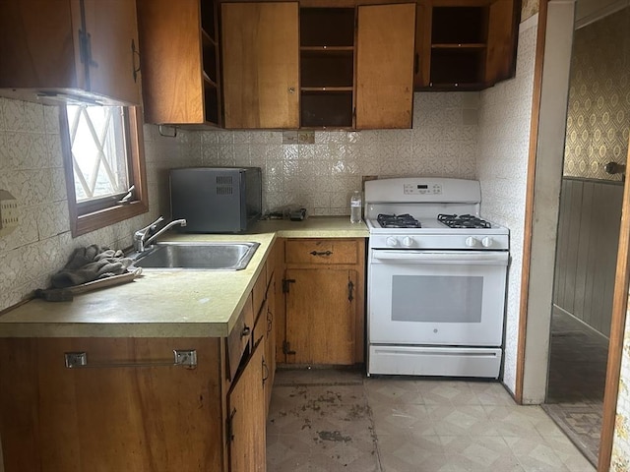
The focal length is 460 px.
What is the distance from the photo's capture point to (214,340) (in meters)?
1.20

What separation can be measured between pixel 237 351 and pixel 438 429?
1.30m

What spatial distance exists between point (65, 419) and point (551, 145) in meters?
2.25

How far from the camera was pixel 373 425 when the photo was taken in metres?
2.25

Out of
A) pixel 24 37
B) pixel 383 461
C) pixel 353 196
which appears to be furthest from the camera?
pixel 353 196

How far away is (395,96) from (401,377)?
1.65 meters

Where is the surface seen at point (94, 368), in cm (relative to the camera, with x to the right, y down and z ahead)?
(-58, 35, 121)

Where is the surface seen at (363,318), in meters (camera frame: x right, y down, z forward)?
(0.29, 0.49, 2.73)

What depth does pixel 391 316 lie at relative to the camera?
264 cm

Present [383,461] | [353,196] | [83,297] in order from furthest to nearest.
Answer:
[353,196] > [383,461] > [83,297]

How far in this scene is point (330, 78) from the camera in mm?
3064

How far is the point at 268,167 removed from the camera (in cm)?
312

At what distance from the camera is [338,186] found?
3.13 m

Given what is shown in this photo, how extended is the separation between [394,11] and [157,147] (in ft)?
4.99

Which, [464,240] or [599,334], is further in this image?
[599,334]

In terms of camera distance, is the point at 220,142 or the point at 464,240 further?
the point at 220,142

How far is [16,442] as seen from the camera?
123cm

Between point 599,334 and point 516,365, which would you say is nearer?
point 516,365

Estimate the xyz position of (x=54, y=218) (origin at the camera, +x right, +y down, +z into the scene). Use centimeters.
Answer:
(-84, -6, 149)

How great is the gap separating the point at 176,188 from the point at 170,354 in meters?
1.40

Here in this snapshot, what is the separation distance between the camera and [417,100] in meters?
3.04

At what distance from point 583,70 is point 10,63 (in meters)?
3.75

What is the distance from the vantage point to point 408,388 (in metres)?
2.61
